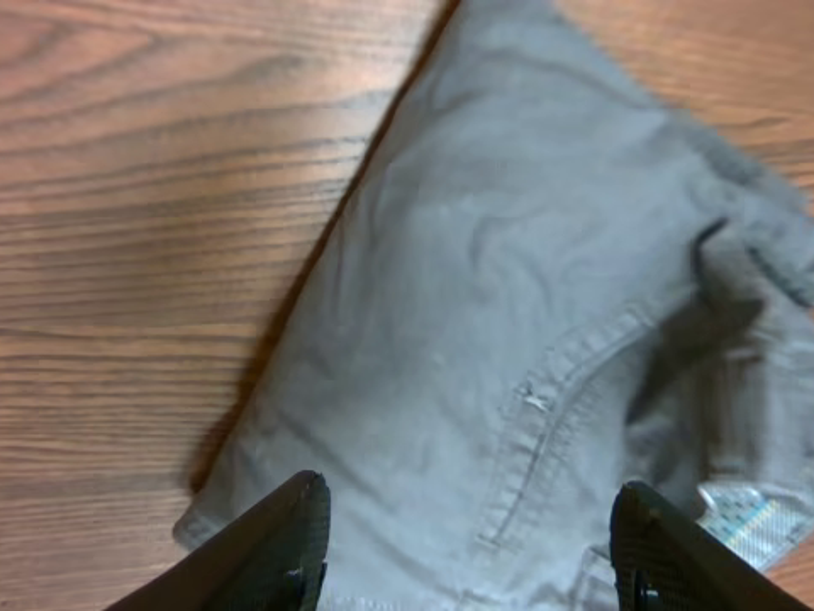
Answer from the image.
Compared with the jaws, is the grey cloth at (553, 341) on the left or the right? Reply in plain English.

In this image, the grey cloth at (553, 341) sits on the gripper's right.

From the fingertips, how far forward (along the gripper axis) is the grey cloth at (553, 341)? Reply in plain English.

The along-axis distance from the fingertips to the grey cloth at (553, 341) works out to 0.155 metres.

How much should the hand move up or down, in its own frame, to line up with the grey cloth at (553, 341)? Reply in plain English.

The up/down offset of the grey cloth at (553, 341) from the tool axis, in the tool frame, is 0.057 metres down.

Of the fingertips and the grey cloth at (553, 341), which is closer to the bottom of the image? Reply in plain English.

The fingertips are closer to the bottom edge than the grey cloth at (553, 341).

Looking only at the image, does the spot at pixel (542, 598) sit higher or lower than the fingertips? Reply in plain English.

The spot at pixel (542, 598) is lower in the image.

